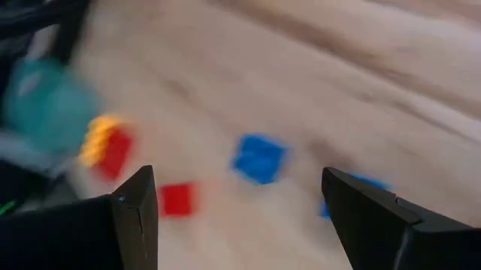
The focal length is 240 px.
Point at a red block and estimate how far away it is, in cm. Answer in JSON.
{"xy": [176, 195], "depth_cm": 23.3}
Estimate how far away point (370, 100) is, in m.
0.169
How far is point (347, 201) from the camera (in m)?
0.088
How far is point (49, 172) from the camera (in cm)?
41.9
